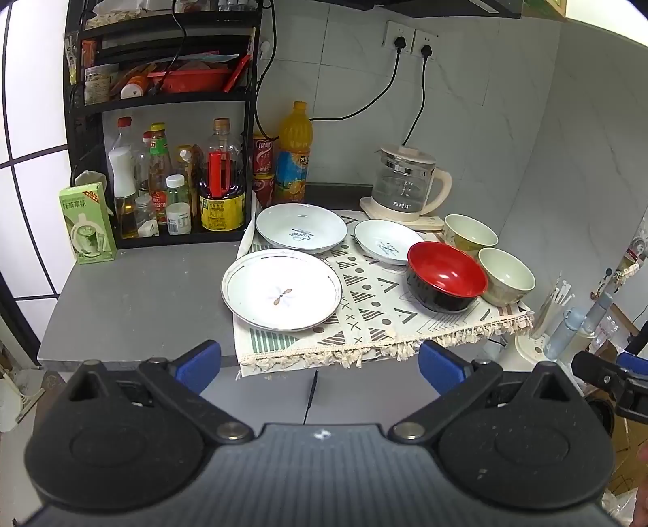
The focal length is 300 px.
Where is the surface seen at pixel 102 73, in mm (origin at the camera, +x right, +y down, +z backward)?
(-443, -396, -387)

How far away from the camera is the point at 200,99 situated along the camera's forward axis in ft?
1.52

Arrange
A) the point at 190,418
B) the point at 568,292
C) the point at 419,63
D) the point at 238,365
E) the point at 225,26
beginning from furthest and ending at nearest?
1. the point at 568,292
2. the point at 419,63
3. the point at 225,26
4. the point at 238,365
5. the point at 190,418

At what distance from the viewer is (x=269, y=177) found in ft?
2.37

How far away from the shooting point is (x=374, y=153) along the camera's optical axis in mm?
834

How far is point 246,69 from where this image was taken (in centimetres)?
47.3

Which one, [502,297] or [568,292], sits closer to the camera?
[502,297]

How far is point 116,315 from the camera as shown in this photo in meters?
0.42

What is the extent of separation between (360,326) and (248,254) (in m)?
0.24

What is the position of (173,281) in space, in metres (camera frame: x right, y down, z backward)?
(-0.272, 0.023, -0.510)

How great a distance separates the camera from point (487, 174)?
3.288ft

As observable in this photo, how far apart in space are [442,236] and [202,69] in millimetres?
716

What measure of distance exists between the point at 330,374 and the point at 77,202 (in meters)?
0.59

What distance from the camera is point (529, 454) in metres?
0.04

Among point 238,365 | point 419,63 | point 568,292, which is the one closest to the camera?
point 238,365

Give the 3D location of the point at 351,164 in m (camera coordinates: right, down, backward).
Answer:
(0.088, -0.304, -0.836)

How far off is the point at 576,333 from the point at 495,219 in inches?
24.47

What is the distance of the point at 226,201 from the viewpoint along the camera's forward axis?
57.7 cm

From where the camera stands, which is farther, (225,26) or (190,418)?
(225,26)

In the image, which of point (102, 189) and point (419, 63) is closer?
point (102, 189)

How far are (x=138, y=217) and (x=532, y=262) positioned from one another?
4.609ft

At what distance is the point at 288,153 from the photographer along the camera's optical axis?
0.68 m

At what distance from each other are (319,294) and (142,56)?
65.3 centimetres
